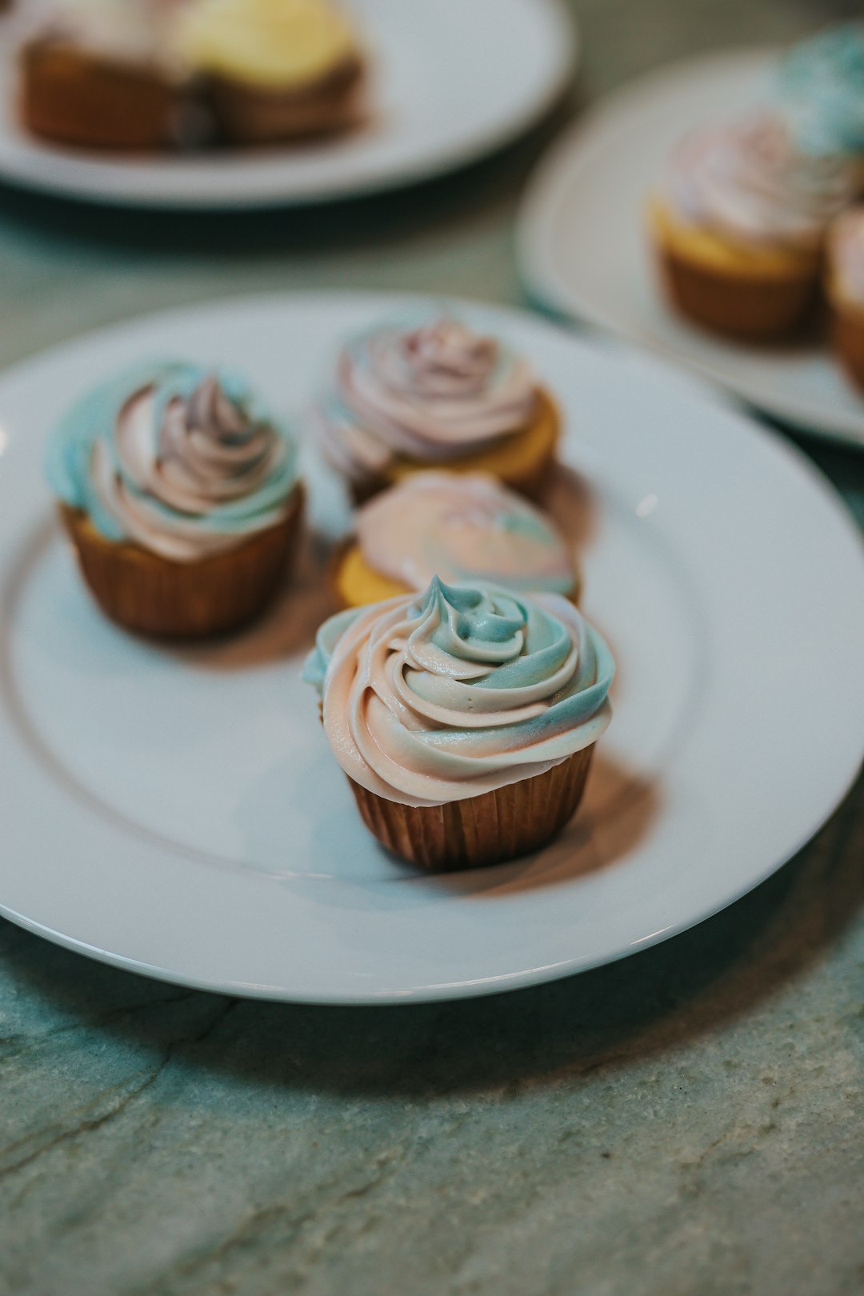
shallower of the pleated cupcake wrapper seen at 478,819 and the pink frosting swirl seen at 422,397: the pleated cupcake wrapper
distance between the spot at pixel 656,658 and the pink frosting swirl seen at 422,397: 11cm
the spot at pixel 656,658 depth value: 57cm
distance camera to the spot at pixel 862,634: 55cm
the spot at pixel 595,826 depth (from camera): 51cm
estimated 3D distance, the pleated cupcake wrapper seen at 478,819 to the spot at pixel 240,690: 11cm
lens-to-spot at pixel 240,690 distance: 57cm
distance from the spot at pixel 595,826 to the spot at pixel 862,634: 10cm
